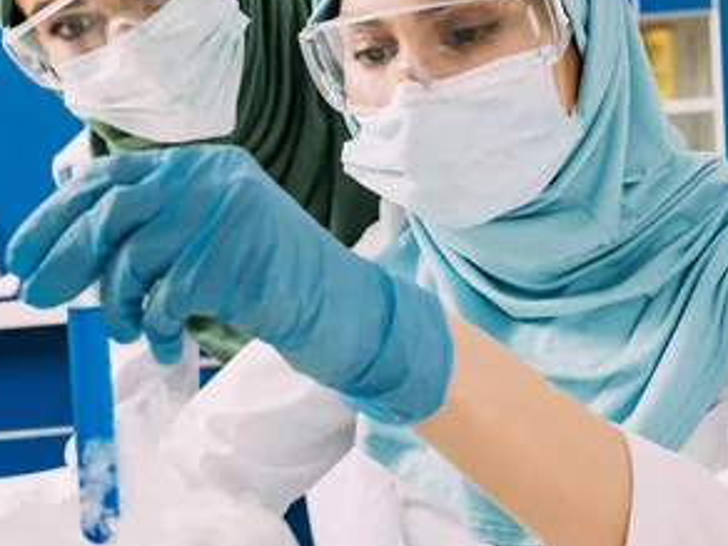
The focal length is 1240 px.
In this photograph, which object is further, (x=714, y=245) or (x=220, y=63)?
(x=220, y=63)

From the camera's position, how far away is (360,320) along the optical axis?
2.02 ft

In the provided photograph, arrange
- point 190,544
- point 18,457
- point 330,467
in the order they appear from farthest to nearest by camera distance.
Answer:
point 18,457 > point 330,467 > point 190,544

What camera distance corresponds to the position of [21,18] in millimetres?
1597

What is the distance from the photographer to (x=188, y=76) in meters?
1.61

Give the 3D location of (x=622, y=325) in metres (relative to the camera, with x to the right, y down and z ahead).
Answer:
(0.27, 0.05, 1.28)

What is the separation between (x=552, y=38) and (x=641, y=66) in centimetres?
19

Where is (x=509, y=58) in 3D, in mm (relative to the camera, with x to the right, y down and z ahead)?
(144, -212, 1231)

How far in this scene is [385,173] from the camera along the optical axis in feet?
4.26

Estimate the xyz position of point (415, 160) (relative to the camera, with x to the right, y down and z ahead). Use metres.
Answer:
(0.05, -0.11, 1.26)

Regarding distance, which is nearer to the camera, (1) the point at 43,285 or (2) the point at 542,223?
(1) the point at 43,285

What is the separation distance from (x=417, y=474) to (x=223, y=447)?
0.22 m

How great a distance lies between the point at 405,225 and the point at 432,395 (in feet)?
3.01

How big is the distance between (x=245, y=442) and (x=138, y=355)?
0.15 meters

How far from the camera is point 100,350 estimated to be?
1.78 feet

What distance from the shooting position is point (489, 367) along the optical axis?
0.72 m

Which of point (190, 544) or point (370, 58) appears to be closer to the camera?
point (190, 544)

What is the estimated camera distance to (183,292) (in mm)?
570

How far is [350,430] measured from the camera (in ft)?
4.69

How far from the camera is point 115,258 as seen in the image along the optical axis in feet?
1.83

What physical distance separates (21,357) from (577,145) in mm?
2090

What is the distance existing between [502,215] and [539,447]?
633mm

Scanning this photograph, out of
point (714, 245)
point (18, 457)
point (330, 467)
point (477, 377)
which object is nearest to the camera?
point (477, 377)
